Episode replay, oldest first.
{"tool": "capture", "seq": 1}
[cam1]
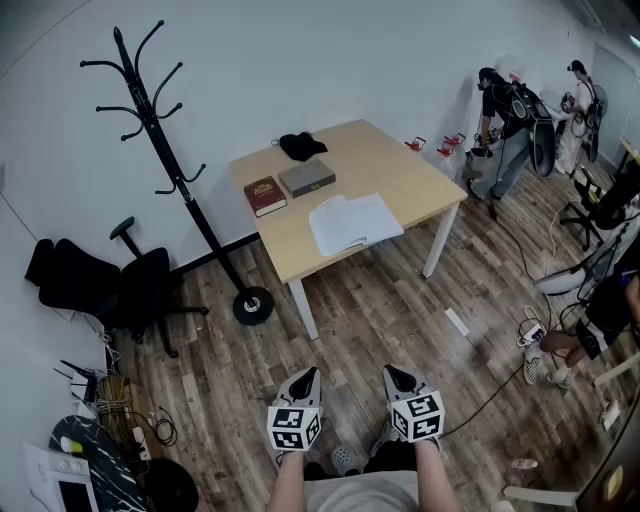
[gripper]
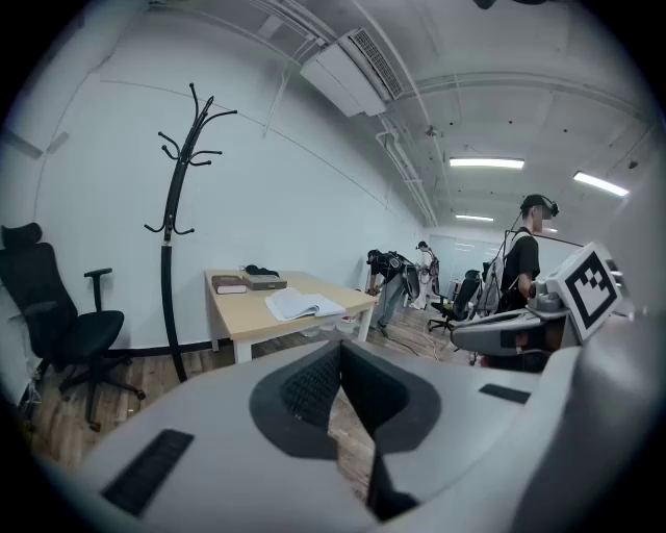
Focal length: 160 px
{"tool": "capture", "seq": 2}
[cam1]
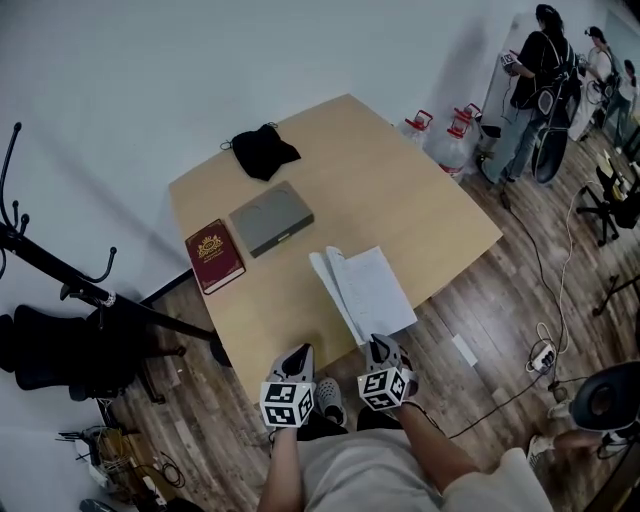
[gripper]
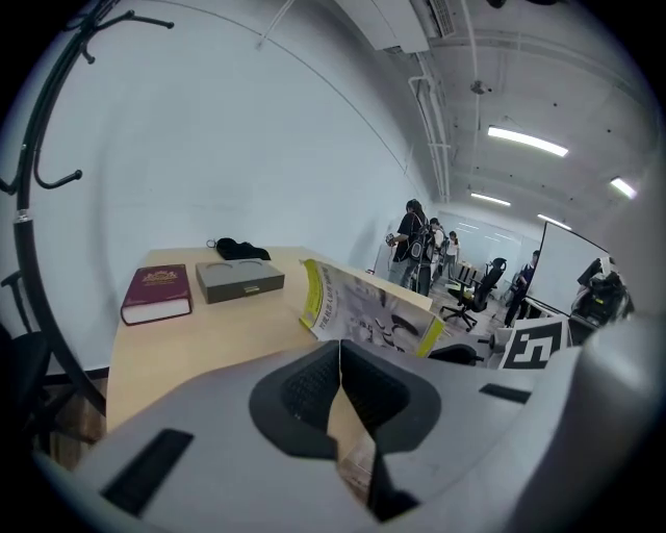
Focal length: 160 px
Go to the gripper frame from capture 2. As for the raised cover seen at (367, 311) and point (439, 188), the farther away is point (439, 188).
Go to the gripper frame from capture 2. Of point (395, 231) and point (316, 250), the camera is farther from point (395, 231).
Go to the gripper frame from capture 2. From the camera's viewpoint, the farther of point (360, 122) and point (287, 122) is point (360, 122).
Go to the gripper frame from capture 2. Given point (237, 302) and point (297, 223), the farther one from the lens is point (297, 223).
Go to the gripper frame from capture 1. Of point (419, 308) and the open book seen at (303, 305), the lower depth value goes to the open book seen at (303, 305).
